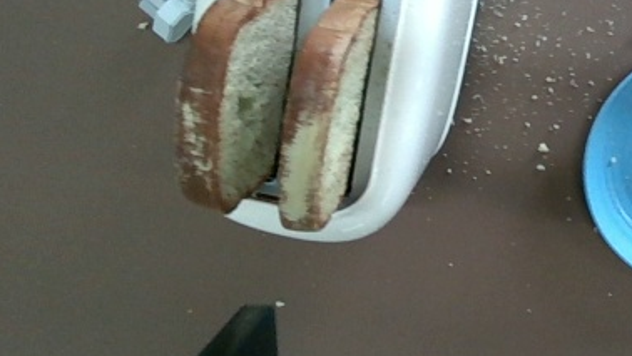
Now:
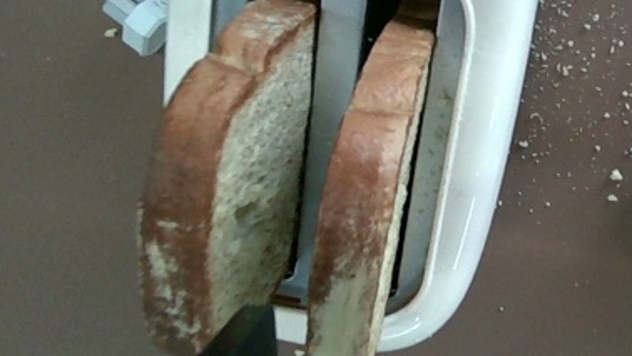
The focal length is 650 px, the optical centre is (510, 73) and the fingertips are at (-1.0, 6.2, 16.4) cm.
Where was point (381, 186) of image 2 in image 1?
[331, 67]
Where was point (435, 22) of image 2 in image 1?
out of view
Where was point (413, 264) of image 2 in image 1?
[363, 170]
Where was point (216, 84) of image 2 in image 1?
[231, 8]
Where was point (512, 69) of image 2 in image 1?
[437, 23]
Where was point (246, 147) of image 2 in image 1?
[247, 54]
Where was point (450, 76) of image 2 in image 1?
[391, 27]
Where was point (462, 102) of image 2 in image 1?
[397, 44]
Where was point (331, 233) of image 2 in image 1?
[298, 94]
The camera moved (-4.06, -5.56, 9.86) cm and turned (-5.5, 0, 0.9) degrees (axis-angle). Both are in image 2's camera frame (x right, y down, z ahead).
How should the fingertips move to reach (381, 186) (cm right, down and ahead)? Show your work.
Match in image 1: (331, 67)
Lens distortion: small
Corrected for the turn = (331, 67) rotated by (5.5, 0, -0.9) degrees = (329, 7)
Parallax in y = 7 − 186 = -179 px
Pixels from centre = 7 − 73 = -66 px
Depth = (focal length × move down − pixels from centre × move ahead) ÷ parallax = (650 × (-5.56) − (-66) × 9.86) ÷ (-179) = (-3614 − (-650.76)) ÷ (-179) = -2963.24 ÷ (-179) = 16.6 cm
Right of the camera = (x − centre x) × depth ÷ focal length = (381 − 510) × 16.6 ÷ 650 = -3.3 cm
Down from the camera = (y − centre y) × depth ÷ focal length = (186 − 73) × 16.6 ÷ 650 = 2.9 cm
From the fingertips = (right, down, depth) − fingertips = (-3.3, 2.9, 16.6) − (-1.0, 6.2, 16.4) = (-2.3, -3.3, 0.2) cm
Between the fingers? no
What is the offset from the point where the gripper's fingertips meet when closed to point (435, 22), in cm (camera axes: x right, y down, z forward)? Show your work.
Match in image 1: out of view, so can't triangulate
Depth ≈ 23.7 cm
Right of the camera = (x − centre x) × depth ÷ focal length = (435 − 510) × 23.7 ÷ 650 = -2.7 cm
Down from the camera = (y − centre y) × depth ÷ focal length = (22 − 73) × 23.7 ÷ 650 = -1.9 cm
From the fingertips = (right, down, depth) − fingertips = (-2.7, -1.9, 23.7) − (-1.0, 6.2, 16.4) = (-1.7, -8.1, 7.3) cm
Between the fingers? no
